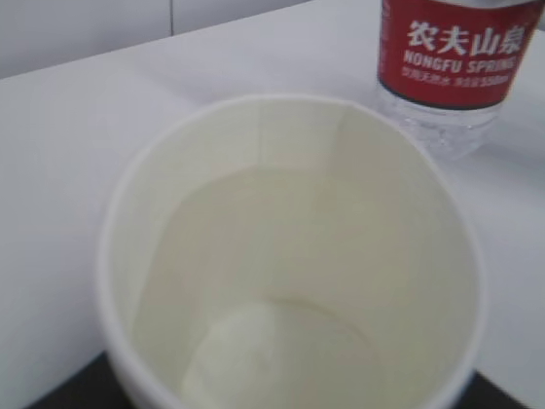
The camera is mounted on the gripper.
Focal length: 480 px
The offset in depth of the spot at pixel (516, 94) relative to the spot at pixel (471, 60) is 18.7 cm.
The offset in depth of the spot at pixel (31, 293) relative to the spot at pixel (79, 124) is -9.5 cm.
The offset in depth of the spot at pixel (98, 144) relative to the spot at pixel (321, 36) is -18.6 cm.
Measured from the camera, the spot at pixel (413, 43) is 22.5 cm away.
